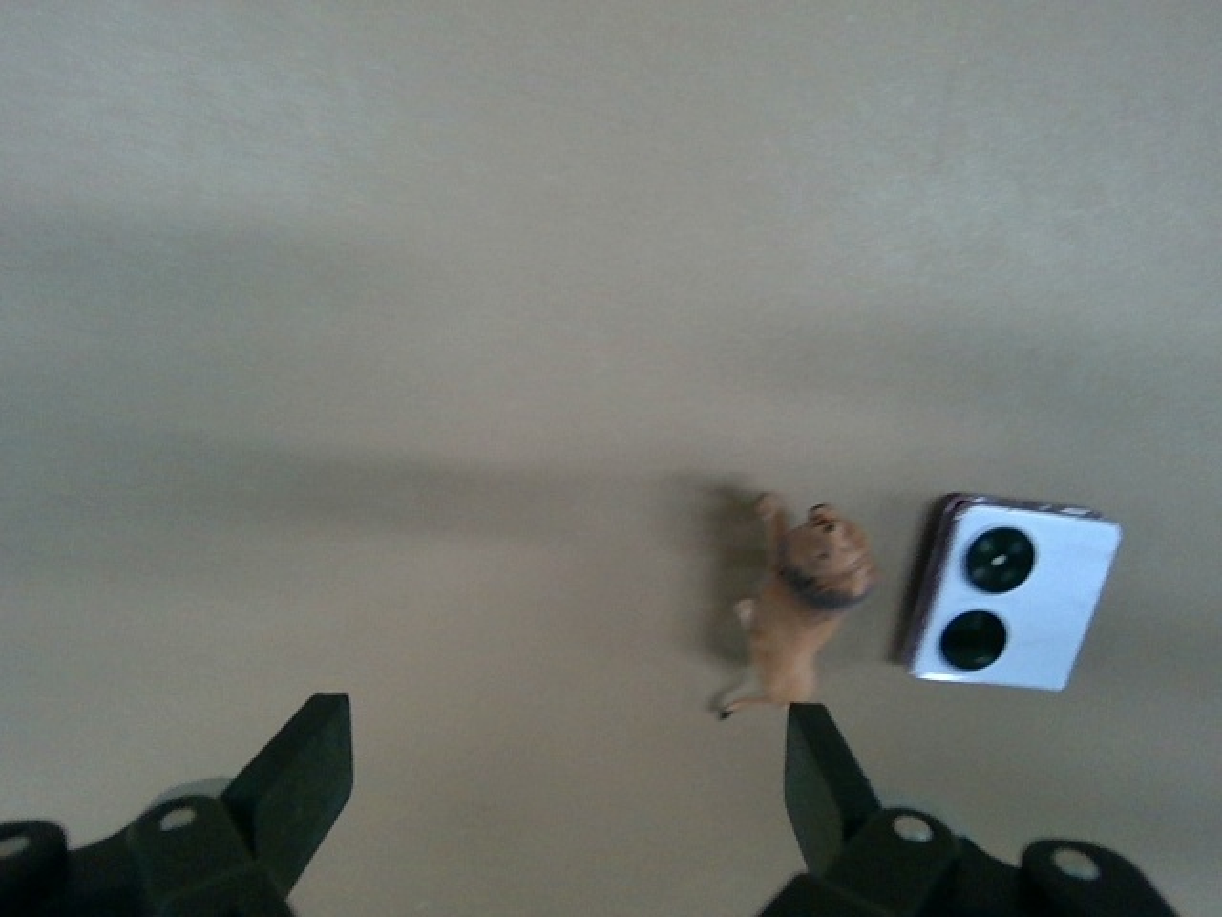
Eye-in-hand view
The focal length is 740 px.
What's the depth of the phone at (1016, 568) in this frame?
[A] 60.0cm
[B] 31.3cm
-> [B]
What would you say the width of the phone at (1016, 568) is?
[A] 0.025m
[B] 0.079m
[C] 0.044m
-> [B]
